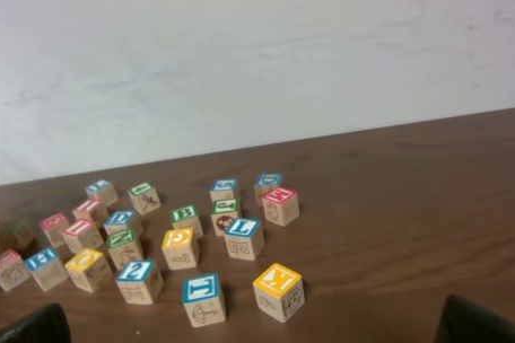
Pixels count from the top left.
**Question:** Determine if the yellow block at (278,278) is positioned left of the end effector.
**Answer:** no

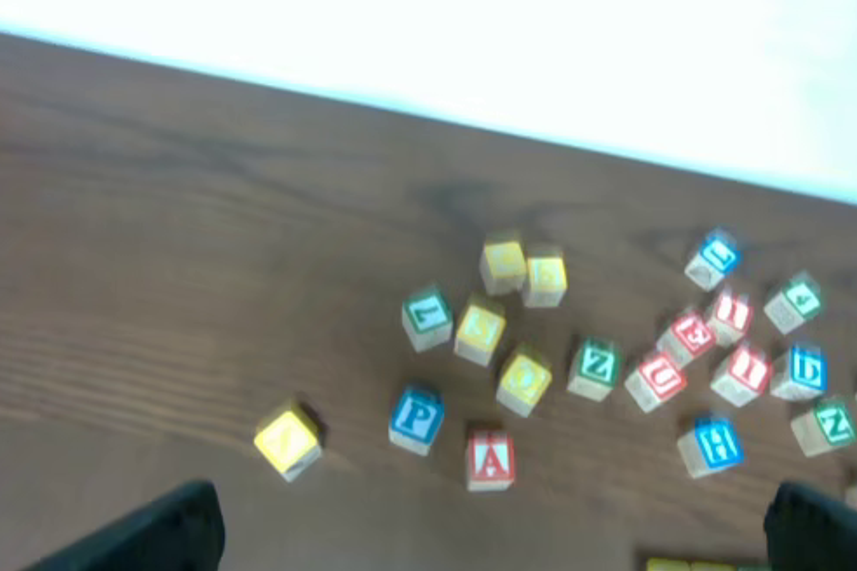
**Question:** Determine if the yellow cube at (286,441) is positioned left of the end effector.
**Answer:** yes

